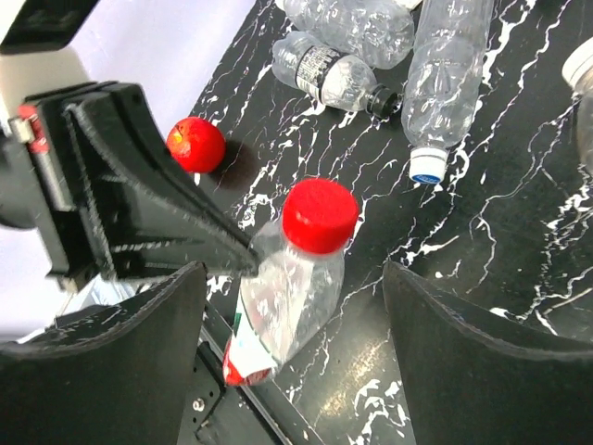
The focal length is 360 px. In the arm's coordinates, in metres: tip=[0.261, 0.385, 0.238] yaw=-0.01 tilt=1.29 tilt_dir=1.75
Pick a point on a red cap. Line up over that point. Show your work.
Red cap: at (320, 213)
Spot straight below the gripper: (319, 281)
Error right in the image ≈ 0.015 m
Error up in the image ≈ 0.022 m
Image right, in the arm's axes = (cos(yaw), sin(yaw)) = (cos(-0.01), sin(-0.01)) = (1.000, -0.010)
Image up, in the arm's axes = (-sin(yaw), cos(yaw)) = (0.010, 1.000)
Move = error right × image right + error up × image up = 0.015 × (1.000, -0.010) + 0.022 × (0.010, 1.000) = (0.015, 0.022) m
New position = tip + move = (0.261, 0.385) + (0.015, 0.022) = (0.276, 0.407) m
Length of the move = √(0.015² + 0.022²) = 0.027 m
Lined up before the move (within 0.02 m)? 0.027 ≥ 0.02, so no
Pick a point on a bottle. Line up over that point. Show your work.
Bottle: at (287, 303)
Spot straight below the gripper: (319, 281)
Error right in the image ≈ -0.020 m
Error up in the image ≈ -0.007 m
Image right, in the arm's axes = (cos(yaw), sin(yaw)) = (cos(-0.01), sin(-0.01)) = (1.000, -0.010)
Image up, in the arm's axes = (-sin(yaw), cos(yaw)) = (0.010, 1.000)
Move = error right × image right + error up × image up = -0.020 × (1.000, -0.010) + (-0.007) × (0.010, 1.000) = (-0.020, -0.007) m
New position = tip + move = (0.261, 0.385) + (-0.020, -0.007) = (0.241, 0.378) m
Length of the move = √((-0.020)² + (-0.007)²) = 0.021 m
Lined up before the move (within 0.02 m)? 0.021 ≥ 0.02, so no
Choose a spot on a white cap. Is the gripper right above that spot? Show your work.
White cap: at (427, 161)
Spot straight below the gripper: (319, 281)
Error right in the image ≈ 0.023 m
Error up in the image ≈ 0.127 m
Image right, in the arm's axes = (cos(yaw), sin(yaw)) = (cos(-0.01), sin(-0.01)) = (1.000, -0.010)
Image up, in the arm's axes = (-sin(yaw), cos(yaw)) = (0.010, 1.000)
Move = error right × image right + error up × image up = 0.023 × (1.000, -0.010) + 0.127 × (0.010, 1.000) = (0.024, 0.127) m
New position = tip + move = (0.261, 0.385) + (0.024, 0.127) = (0.285, 0.512) m
Length of the move = √(0.024² + 0.127²) = 0.129 m
Lined up (within 0.02 m)? 0.129 ≥ 0.02, so no
